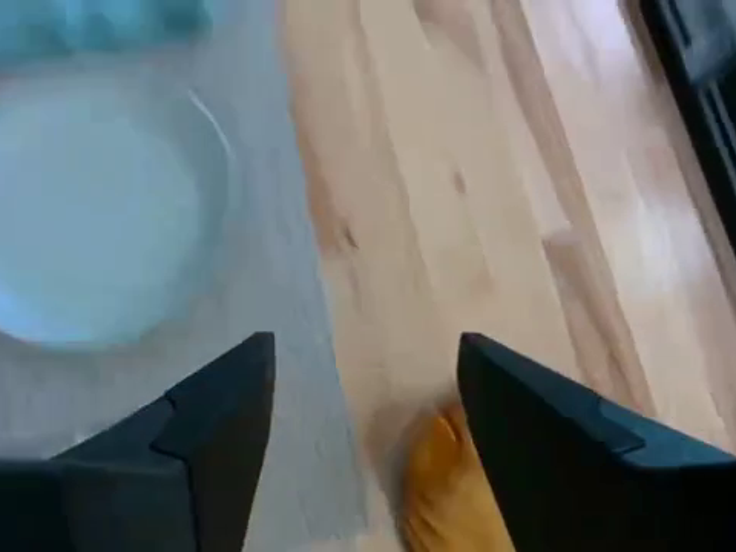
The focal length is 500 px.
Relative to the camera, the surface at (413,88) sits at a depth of 418mm.
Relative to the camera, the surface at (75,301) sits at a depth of 336mm.
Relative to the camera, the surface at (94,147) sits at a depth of 368mm.
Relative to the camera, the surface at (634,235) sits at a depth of 407mm.
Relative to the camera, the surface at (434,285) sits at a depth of 374mm.
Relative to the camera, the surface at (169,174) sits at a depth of 370mm.
